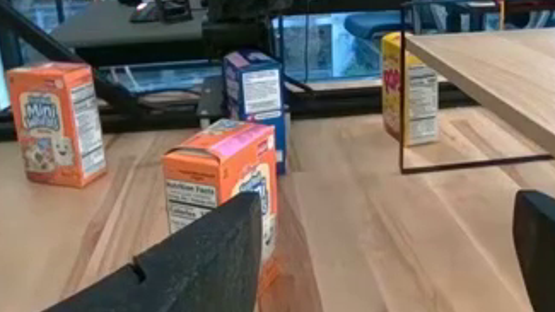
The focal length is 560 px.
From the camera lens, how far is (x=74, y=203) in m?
0.570

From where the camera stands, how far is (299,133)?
28.22 inches

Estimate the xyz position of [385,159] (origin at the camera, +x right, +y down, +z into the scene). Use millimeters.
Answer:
(124, 4, 623)

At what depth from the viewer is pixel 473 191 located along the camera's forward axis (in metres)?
0.533

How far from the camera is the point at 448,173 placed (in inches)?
22.76

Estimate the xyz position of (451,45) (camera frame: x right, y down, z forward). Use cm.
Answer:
(15.9, -10.1, 48.5)

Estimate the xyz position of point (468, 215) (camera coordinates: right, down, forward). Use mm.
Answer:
(175, 55, 492)

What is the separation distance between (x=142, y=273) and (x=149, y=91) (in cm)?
85.8

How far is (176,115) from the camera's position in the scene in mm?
759

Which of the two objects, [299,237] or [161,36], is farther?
[161,36]

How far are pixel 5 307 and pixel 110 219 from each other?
0.129 metres

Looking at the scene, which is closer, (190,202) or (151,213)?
(190,202)

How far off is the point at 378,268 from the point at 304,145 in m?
0.272

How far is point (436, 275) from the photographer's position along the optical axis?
0.415 metres

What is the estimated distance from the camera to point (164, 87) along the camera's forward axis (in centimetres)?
91.2

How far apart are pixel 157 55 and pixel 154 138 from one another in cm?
40.0

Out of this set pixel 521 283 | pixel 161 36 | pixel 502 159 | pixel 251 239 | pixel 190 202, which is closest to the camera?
pixel 251 239

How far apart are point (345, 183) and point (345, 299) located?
0.191 meters

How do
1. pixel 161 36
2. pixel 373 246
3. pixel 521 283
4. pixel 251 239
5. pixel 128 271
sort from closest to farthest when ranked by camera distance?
pixel 128 271, pixel 251 239, pixel 521 283, pixel 373 246, pixel 161 36

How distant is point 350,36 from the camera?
137.42 inches

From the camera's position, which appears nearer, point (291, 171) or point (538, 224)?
point (538, 224)

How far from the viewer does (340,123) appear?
0.743 meters

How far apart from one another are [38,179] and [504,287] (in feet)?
1.574
